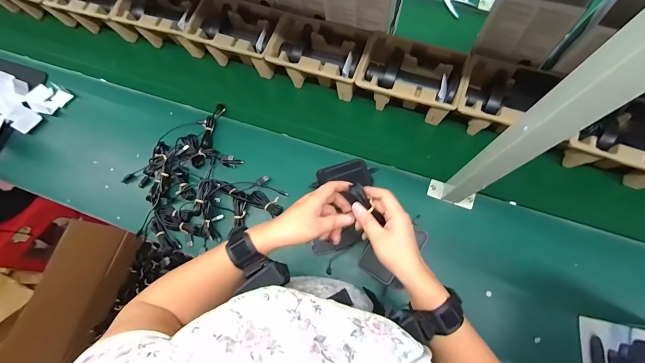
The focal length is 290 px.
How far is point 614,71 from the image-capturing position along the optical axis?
0.24 m

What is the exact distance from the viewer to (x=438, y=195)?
0.66 meters

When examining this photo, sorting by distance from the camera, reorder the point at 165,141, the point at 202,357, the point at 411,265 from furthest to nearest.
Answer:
1. the point at 165,141
2. the point at 411,265
3. the point at 202,357

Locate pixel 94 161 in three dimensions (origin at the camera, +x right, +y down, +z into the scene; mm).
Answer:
(-604, -53, 779)

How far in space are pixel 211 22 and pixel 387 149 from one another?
58.0cm

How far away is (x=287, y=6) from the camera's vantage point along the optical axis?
29.28 inches

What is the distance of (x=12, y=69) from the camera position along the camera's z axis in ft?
2.78

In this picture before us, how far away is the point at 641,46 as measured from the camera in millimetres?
213

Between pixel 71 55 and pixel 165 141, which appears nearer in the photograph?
pixel 165 141

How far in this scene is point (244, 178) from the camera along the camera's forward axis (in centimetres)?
82.1

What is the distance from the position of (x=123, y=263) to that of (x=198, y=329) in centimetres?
98.0

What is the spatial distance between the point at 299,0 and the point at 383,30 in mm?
219

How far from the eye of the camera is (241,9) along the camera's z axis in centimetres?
75.0

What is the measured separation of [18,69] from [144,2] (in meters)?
0.43

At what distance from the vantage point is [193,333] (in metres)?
0.24

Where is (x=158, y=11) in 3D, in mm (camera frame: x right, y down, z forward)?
(-457, -474, 820)

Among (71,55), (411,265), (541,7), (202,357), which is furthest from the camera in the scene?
(71,55)

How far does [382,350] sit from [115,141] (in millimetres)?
837

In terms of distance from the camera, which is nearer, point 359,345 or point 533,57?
point 359,345

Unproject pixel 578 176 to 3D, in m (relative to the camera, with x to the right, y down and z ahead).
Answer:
(0.595, -0.012, 0.685)

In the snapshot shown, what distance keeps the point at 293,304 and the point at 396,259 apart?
144mm

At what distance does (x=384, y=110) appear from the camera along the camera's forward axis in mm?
800

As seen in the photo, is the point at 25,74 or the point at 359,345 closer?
the point at 359,345
